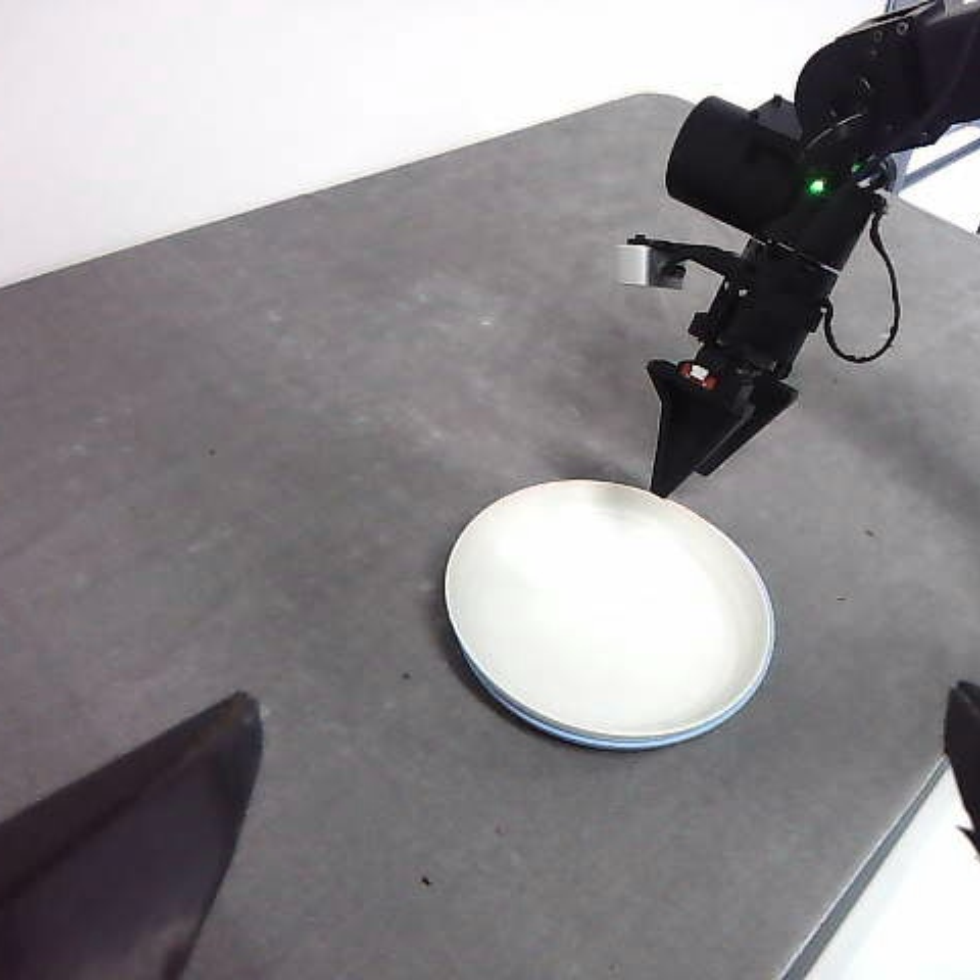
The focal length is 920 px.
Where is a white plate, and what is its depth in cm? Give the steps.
Location: (603, 609)
Edges: (449, 553), (764, 679)
Size in pixels = sqrt((764 - 449)**2 + (679 - 553)**2) = 339 px
Physical size ~ 20.7 cm
Depth = focal length * physical size / size in pixels = 920 * 20.7 / 339 = 56.2 cm
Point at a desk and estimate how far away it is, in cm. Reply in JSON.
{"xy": [248, 409], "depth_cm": 70.4}
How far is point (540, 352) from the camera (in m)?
0.803
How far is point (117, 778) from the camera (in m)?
0.098
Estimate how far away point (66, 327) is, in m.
0.746
